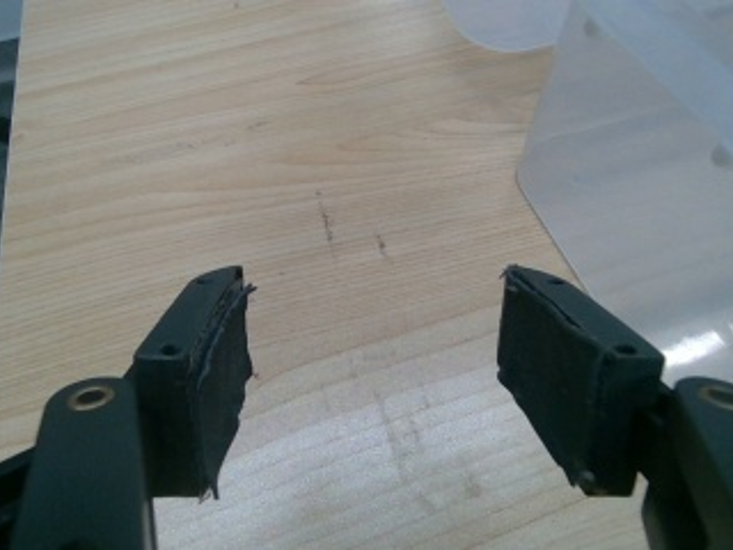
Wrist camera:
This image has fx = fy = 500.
the spot at [97, 205] or the spot at [649, 289] nearer camera = spot at [649, 289]
more distant of the spot at [381, 464] / the spot at [672, 131] = spot at [381, 464]
the spot at [651, 95] depth estimate (millimeters) = 147
estimated 3D distance, the spot at [381, 464] to the spot at [97, 205] (millimeters) = 178
